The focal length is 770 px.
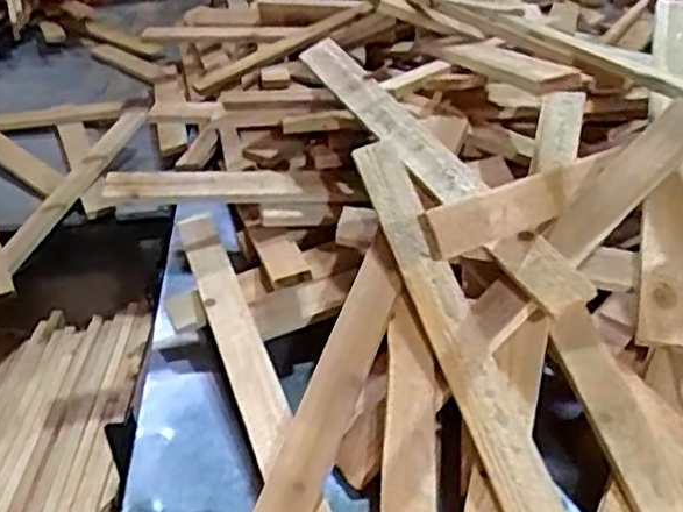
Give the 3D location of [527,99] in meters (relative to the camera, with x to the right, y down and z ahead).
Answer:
(0.222, -0.187, 0.932)

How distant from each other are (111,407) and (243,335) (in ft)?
0.900

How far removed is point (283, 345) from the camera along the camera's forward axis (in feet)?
3.042

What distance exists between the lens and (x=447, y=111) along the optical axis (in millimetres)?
955

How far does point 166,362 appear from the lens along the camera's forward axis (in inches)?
35.86

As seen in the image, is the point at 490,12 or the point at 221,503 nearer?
the point at 221,503

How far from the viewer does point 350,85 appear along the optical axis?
96.4cm

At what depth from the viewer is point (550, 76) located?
83.6 centimetres

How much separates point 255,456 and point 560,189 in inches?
15.90

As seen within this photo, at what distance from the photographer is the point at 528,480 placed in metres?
0.667

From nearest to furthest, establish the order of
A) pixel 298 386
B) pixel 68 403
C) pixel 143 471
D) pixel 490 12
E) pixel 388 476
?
pixel 388 476 < pixel 143 471 < pixel 298 386 < pixel 68 403 < pixel 490 12

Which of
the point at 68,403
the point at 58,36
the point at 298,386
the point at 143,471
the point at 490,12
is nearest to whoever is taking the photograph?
the point at 143,471

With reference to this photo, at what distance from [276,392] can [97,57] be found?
1.369 metres

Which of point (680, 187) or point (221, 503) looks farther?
point (680, 187)

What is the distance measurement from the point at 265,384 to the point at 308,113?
16.38 inches

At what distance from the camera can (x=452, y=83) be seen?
94.5 cm

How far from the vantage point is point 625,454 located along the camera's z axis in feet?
2.264

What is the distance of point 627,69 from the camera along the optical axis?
3.048 feet

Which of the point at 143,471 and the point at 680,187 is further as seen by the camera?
the point at 680,187

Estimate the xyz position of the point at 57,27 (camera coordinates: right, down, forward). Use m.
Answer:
(-0.741, -0.597, 1.978)

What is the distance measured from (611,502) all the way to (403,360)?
22.0cm

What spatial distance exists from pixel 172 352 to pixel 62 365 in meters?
0.258

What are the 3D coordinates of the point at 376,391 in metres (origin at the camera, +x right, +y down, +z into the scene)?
(0.037, 0.144, 0.820)
